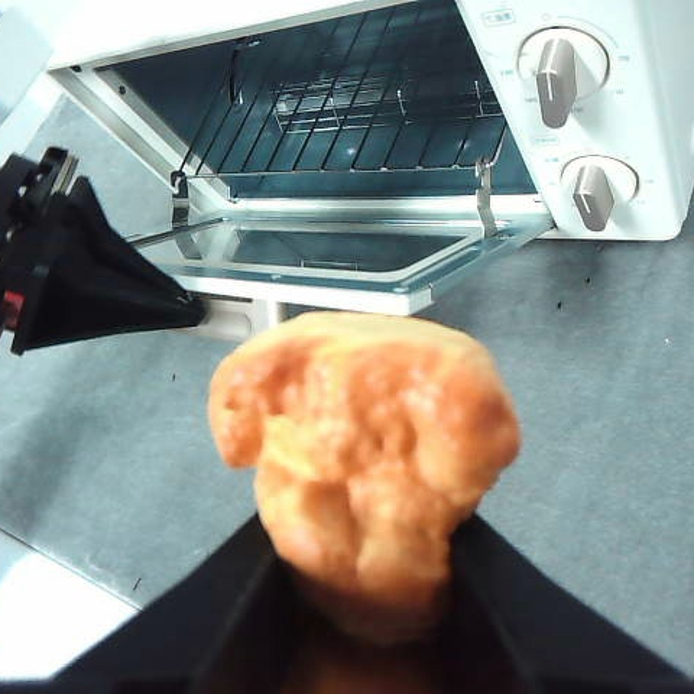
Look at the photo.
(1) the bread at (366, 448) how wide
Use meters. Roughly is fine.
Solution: 0.04 m.
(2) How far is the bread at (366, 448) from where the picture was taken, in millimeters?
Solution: 87 mm.
